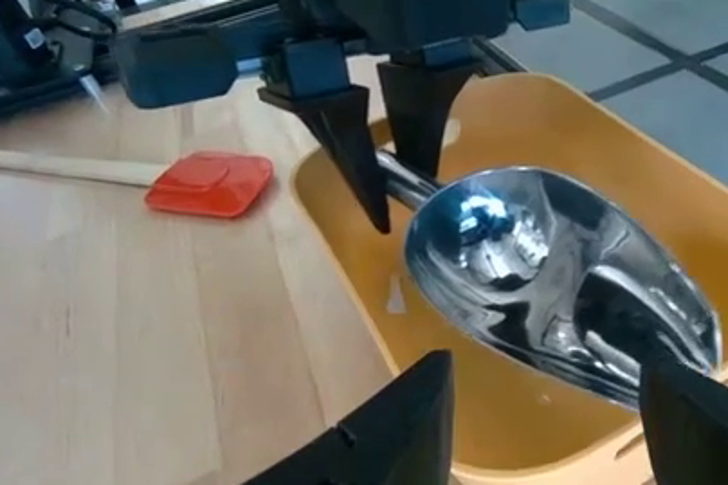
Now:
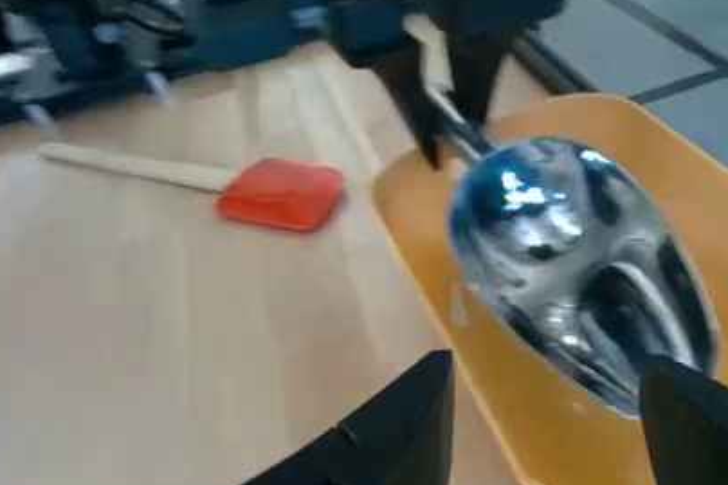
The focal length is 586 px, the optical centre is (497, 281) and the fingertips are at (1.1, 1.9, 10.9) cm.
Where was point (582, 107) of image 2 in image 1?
[510, 87]
